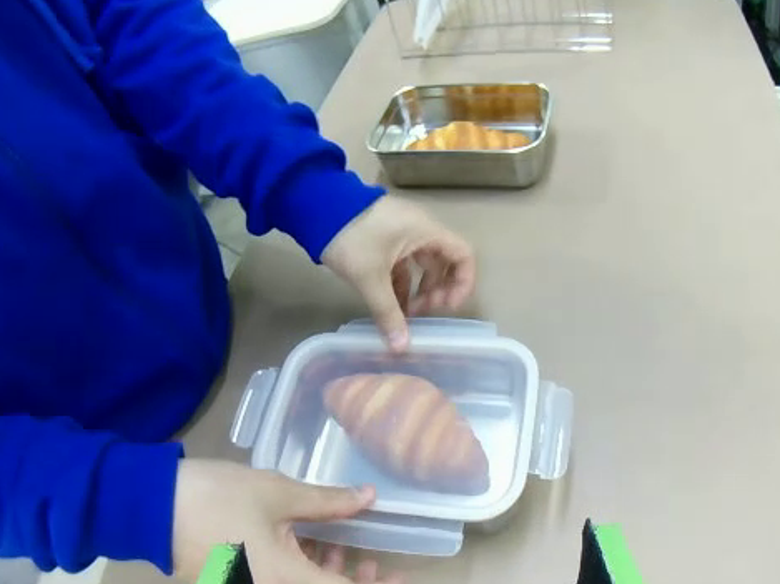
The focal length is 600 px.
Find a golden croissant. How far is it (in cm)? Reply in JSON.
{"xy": [459, 137], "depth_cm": 59.3}
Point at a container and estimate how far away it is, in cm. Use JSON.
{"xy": [508, 378], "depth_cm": 42.8}
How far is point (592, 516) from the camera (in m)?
0.392
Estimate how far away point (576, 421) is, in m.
0.434
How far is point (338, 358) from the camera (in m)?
0.453
